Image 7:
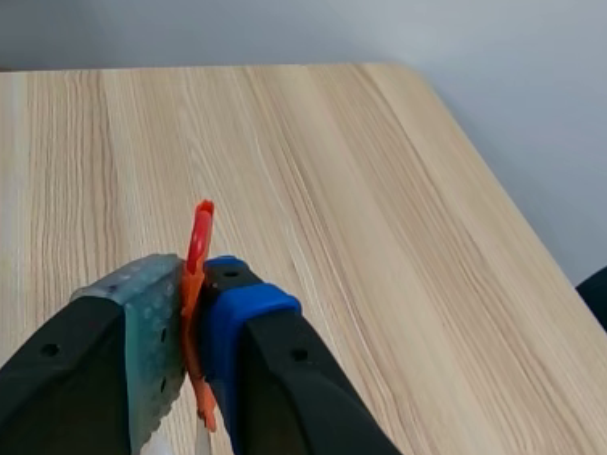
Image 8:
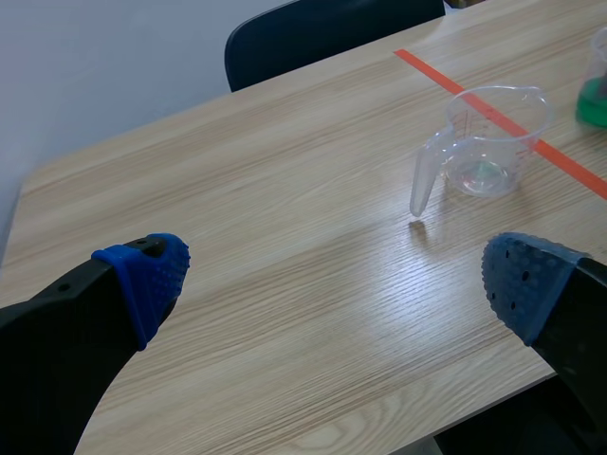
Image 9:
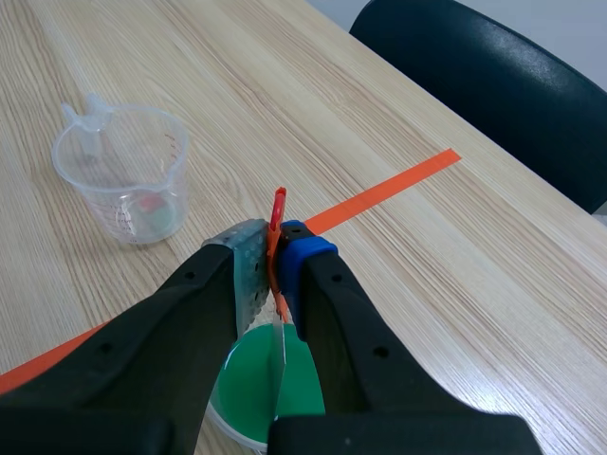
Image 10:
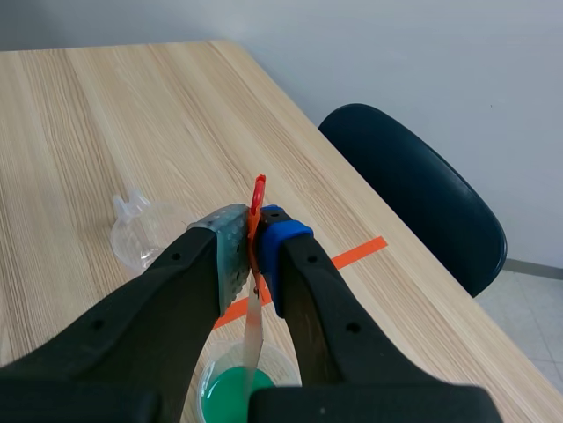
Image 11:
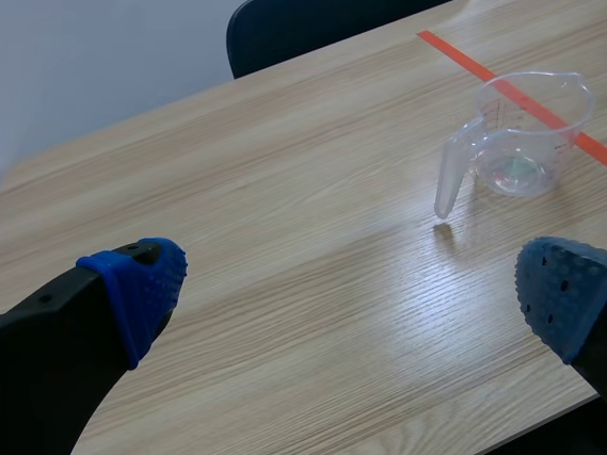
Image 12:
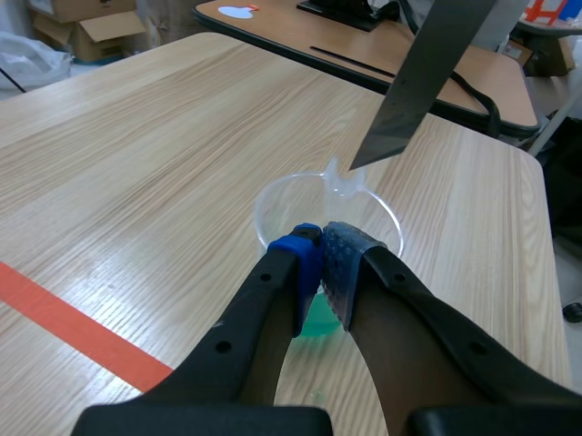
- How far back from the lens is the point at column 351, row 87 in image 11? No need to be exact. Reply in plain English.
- The camera sees the point at column 351, row 87 in image 11 at a depth of 0.58 m.
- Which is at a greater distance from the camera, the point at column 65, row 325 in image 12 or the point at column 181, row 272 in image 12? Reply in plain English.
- Between the point at column 65, row 325 in image 12 and the point at column 181, row 272 in image 12, the object deeper in the scene is the point at column 181, row 272 in image 12.
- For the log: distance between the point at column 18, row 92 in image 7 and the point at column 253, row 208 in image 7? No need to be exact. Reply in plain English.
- Measured in 3D, the distance from the point at column 18, row 92 in image 7 to the point at column 253, row 208 in image 7 is 0.29 m.
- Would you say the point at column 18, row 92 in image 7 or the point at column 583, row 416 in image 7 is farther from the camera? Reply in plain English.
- Of the pair the point at column 18, row 92 in image 7 and the point at column 583, row 416 in image 7, the one farther out is the point at column 18, row 92 in image 7.
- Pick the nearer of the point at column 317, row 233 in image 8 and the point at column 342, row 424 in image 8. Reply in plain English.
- Looking at the point at column 317, row 233 in image 8 and the point at column 342, row 424 in image 8, what sits nearer the lens is the point at column 342, row 424 in image 8.
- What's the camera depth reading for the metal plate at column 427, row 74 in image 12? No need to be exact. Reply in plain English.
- Seen from the camera, the metal plate at column 427, row 74 in image 12 lies at a depth of 0.17 m.
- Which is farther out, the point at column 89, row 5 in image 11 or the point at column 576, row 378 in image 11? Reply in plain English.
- For the point at column 89, row 5 in image 11 versus the point at column 576, row 378 in image 11, the deeper object is the point at column 89, row 5 in image 11.
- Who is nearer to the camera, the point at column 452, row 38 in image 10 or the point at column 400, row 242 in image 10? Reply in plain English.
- Looking at the point at column 452, row 38 in image 10 and the point at column 400, row 242 in image 10, what sits nearer the lens is the point at column 400, row 242 in image 10.
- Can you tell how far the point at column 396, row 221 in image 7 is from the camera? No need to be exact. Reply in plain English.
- The camera sees the point at column 396, row 221 in image 7 at a depth of 0.61 m.
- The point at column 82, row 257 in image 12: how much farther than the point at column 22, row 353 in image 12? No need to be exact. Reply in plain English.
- From the viewpoint, the point at column 82, row 257 in image 12 is farther than the point at column 22, row 353 in image 12 by approximately 0.05 m.
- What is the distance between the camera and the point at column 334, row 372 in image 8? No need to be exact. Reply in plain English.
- The estimated depth of the point at column 334, row 372 in image 8 from the camera is 0.31 m.
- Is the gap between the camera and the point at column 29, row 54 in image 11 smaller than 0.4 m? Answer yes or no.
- No.
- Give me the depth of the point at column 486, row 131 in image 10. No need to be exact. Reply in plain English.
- The point at column 486, row 131 in image 10 has a depth from the camera of 1.02 m.
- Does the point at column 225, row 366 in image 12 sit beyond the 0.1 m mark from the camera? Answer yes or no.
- No.
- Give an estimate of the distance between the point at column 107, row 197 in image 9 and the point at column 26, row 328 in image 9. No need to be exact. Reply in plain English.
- The estimated distance from the point at column 26, row 328 in image 9 to the point at column 107, row 197 in image 9 is 0.12 m.
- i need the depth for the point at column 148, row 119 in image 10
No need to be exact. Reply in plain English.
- The estimated depth of the point at column 148, row 119 in image 10 from the camera is 0.62 m.
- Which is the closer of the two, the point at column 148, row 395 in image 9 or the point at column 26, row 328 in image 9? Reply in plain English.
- From the camera's viewpoint, the closer of the point at column 148, row 395 in image 9 and the point at column 26, row 328 in image 9 is the point at column 148, row 395 in image 9.
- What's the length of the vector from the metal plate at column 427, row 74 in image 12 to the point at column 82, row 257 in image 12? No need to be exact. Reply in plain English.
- A straight line from the metal plate at column 427, row 74 in image 12 to the point at column 82, row 257 in image 12 would be 0.26 m long.
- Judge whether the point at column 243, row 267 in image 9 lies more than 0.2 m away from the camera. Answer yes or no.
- No.
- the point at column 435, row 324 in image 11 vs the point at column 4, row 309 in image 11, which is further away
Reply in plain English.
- In terms of distance to the camera, between the point at column 435, row 324 in image 11 and the point at column 4, row 309 in image 11 the larger belongs to the point at column 4, row 309 in image 11.
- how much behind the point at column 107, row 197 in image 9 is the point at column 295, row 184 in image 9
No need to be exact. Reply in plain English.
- The depth offset of the point at column 295, row 184 in image 9 relative to the point at column 107, row 197 in image 9 is 0.13 m.
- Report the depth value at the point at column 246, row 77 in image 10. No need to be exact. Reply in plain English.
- The point at column 246, row 77 in image 10 appears at a camera distance of 0.78 m.
